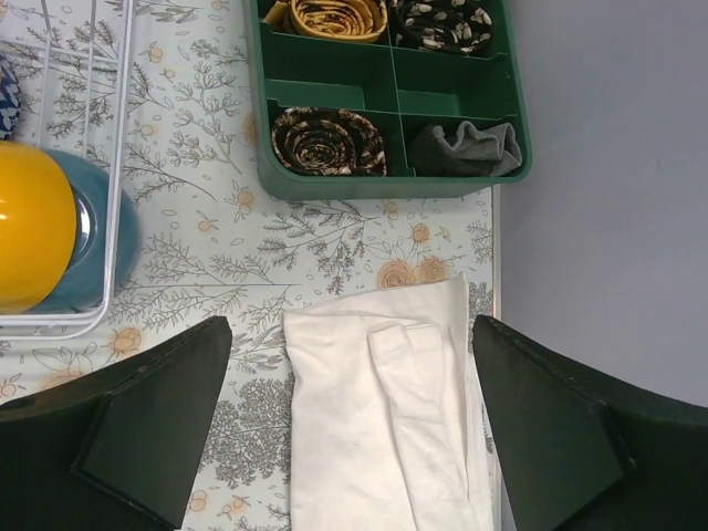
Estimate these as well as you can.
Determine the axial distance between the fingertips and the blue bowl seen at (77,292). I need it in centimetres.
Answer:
Roughly 8.3cm ahead of the tips.
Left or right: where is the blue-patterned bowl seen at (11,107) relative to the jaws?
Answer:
Left, no doubt.
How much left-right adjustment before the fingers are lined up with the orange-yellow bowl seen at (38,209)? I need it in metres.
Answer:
Looks like 0.179m left.
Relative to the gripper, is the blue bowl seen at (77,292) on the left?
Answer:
Yes.
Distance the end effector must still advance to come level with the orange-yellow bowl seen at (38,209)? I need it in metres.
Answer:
0.101m ahead.
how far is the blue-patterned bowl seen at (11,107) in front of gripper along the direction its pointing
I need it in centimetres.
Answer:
About 19.3cm, forward only.
